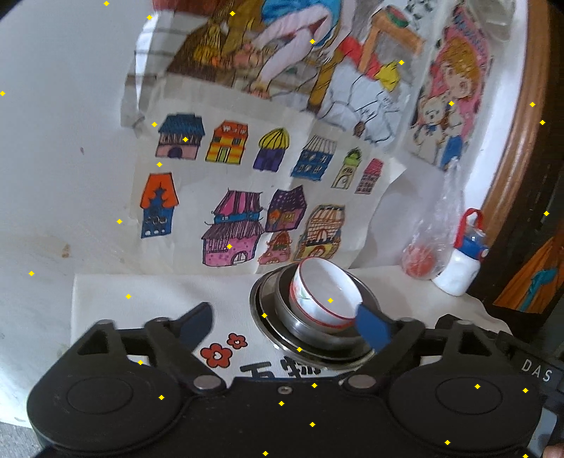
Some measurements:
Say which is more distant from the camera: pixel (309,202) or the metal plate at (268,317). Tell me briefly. Pixel (309,202).
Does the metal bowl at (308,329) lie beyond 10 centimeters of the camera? yes
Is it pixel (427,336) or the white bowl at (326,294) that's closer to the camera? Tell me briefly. Pixel (427,336) is the nearer one.
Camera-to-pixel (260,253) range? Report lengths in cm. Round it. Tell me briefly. 37 centimeters.
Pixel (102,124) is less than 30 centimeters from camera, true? yes
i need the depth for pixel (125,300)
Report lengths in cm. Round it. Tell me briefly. Roughly 25 centimeters.
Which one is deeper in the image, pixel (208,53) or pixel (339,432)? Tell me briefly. Pixel (208,53) is more distant.
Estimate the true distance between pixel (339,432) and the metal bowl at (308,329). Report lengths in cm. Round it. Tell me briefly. That's roughly 21 centimeters.
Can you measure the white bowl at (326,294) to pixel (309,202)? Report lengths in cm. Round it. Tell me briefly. Estimated: 14 centimeters.
